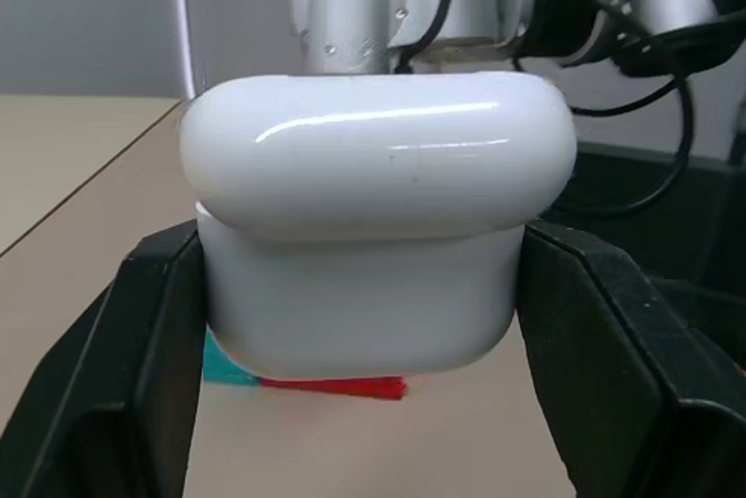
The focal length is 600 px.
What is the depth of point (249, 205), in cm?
7.6
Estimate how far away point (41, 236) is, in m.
0.43
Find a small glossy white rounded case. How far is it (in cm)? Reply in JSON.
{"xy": [369, 199], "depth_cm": 7.5}
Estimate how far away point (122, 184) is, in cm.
51.5
